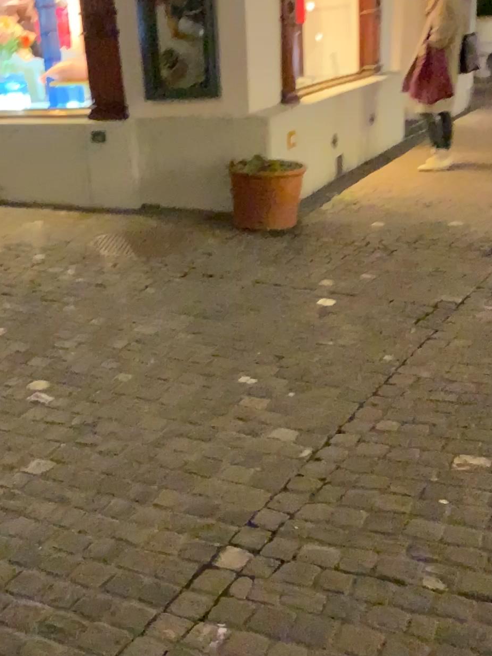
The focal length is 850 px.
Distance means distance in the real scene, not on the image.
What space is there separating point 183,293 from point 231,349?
2.54 ft

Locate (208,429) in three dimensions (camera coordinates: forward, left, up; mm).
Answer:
(2955, 133, -354)

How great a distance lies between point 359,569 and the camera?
217cm

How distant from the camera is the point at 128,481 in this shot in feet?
8.58

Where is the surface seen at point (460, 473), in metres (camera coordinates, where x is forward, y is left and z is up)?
(2.61, -0.65, -0.44)

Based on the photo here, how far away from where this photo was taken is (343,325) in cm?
390

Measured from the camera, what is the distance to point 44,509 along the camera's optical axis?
246 centimetres

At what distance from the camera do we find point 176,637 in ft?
6.38

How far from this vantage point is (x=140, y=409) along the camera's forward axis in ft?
10.2

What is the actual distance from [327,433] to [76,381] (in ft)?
3.43

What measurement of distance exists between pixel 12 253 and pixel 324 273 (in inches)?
71.8

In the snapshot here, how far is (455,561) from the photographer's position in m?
2.18

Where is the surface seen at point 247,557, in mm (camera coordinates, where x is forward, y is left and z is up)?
(2244, -6, -610)

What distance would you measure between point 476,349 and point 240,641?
202 cm

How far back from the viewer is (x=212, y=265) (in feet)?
15.6

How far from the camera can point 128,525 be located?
7.83 ft
